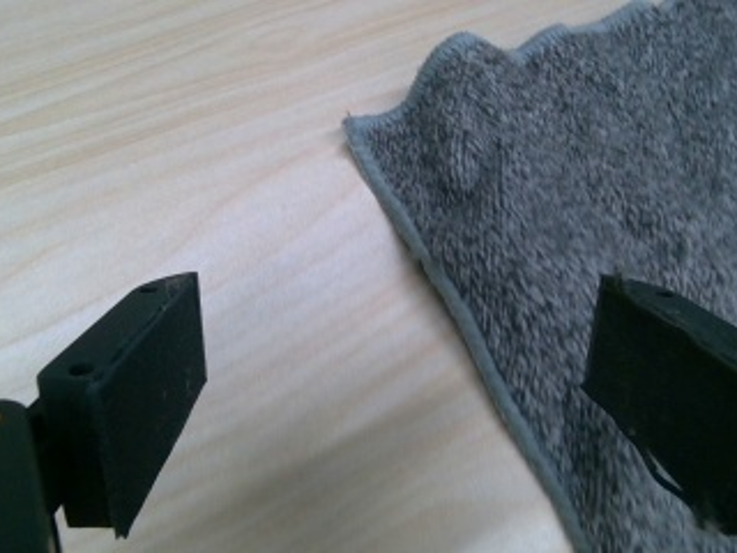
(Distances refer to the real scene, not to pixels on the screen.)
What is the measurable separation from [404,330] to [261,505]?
58 millimetres

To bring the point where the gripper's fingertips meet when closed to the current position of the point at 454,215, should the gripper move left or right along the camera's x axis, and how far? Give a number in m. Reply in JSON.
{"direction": "right", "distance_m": 0.020}

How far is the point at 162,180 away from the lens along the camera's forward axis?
152mm

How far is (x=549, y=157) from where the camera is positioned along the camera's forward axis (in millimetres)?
167

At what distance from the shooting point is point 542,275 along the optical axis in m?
0.148

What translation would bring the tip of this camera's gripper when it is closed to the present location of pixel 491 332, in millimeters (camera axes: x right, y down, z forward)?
(28, 8, 27)

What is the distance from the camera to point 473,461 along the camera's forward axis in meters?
0.130

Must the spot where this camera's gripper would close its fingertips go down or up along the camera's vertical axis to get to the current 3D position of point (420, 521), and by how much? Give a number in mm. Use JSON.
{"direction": "down", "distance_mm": 52}

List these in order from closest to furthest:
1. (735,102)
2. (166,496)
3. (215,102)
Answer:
(166,496) < (215,102) < (735,102)

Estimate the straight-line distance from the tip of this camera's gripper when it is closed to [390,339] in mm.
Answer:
29

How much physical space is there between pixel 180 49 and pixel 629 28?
0.175 m

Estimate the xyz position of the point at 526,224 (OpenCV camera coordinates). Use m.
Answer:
(0.048, -0.016, 0.153)

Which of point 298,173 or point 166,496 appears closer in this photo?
point 166,496

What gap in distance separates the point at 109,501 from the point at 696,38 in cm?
25.4

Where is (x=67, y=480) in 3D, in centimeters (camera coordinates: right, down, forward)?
(-4.0, 2.7, 6.4)

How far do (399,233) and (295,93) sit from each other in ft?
0.210

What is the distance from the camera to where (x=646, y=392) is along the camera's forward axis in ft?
0.270

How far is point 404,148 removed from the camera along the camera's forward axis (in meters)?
0.165

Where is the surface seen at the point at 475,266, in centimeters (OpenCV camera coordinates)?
(3.1, -0.3, 14.6)

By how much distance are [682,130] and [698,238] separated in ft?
0.149

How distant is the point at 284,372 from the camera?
13.3 centimetres

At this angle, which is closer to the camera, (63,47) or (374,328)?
(374,328)

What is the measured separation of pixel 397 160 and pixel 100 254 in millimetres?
95

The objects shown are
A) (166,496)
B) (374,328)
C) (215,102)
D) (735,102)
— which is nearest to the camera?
(166,496)

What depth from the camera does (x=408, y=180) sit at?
6.32 inches

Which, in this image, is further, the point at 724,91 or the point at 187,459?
the point at 724,91

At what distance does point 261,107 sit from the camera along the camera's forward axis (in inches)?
6.66
